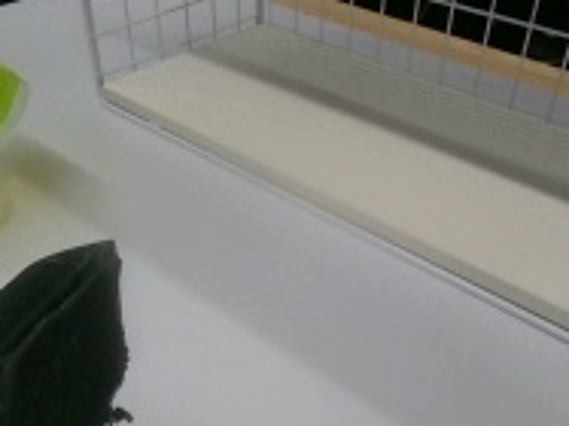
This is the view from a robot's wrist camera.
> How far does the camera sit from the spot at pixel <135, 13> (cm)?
56.7 centimeters
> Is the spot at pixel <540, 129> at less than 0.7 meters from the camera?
yes
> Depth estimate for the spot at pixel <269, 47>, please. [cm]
48.9 centimeters
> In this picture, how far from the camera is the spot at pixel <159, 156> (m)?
0.391 meters
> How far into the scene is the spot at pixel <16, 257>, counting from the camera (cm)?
31.3 centimeters
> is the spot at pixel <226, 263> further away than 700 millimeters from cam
no
